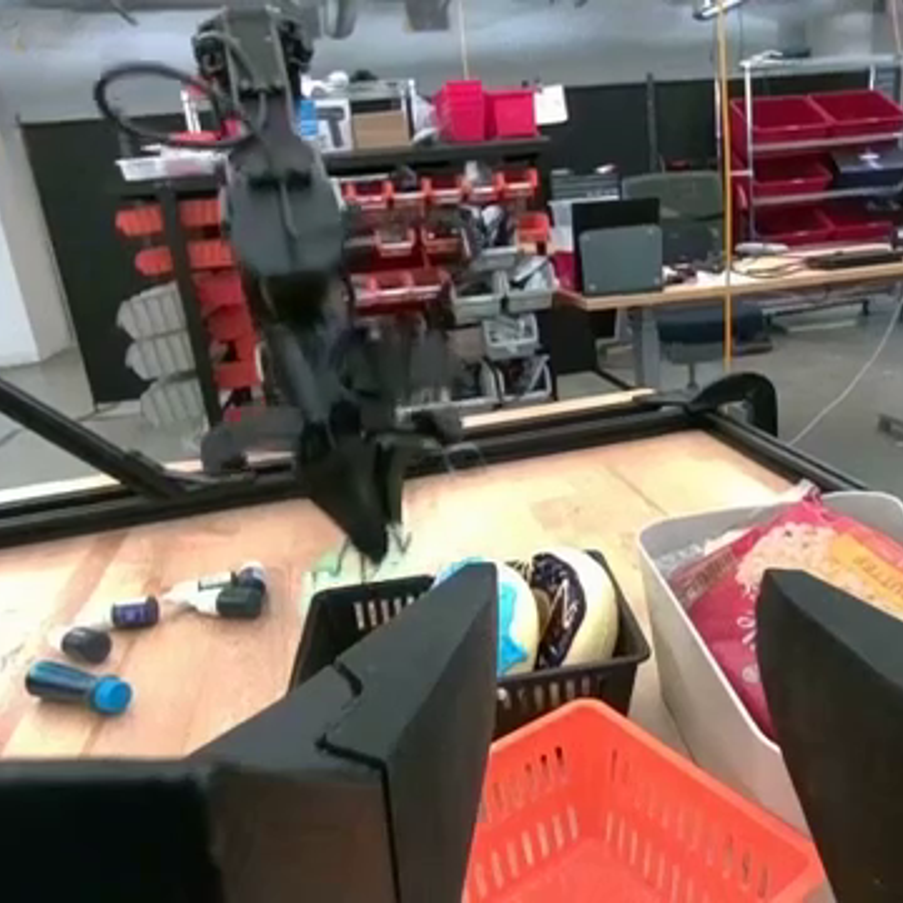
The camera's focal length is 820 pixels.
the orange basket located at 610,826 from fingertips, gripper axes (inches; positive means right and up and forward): [0.5, -6.8, 5.2]
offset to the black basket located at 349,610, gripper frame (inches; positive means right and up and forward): [-4.4, -6.3, 10.3]
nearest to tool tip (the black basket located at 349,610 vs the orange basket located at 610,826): orange basket
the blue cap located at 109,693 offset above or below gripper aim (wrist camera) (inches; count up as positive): -8.0
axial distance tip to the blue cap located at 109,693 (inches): 9.8
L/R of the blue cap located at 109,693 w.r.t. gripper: left
